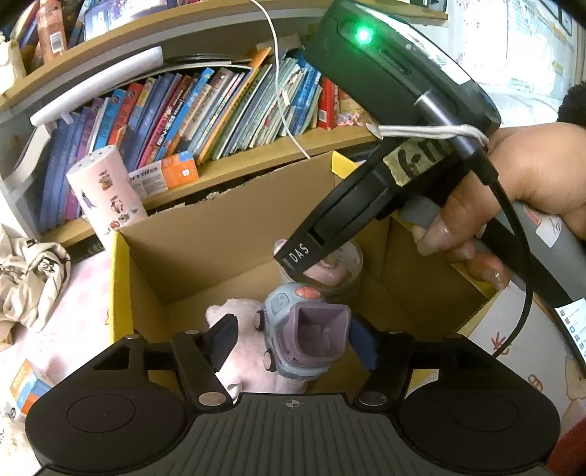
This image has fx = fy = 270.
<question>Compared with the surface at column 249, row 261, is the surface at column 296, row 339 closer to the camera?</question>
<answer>yes</answer>
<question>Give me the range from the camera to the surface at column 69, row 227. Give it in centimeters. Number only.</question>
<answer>39.6</answer>
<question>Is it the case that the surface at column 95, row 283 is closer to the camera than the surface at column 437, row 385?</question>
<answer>no</answer>
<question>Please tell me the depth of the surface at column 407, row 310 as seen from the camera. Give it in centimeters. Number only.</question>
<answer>25.8</answer>
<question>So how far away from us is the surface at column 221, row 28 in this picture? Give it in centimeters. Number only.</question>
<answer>38.2</answer>
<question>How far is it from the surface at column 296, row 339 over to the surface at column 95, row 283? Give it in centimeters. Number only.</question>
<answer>38.2</answer>
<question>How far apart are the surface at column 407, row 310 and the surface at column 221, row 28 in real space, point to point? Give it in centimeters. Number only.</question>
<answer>57.2</answer>
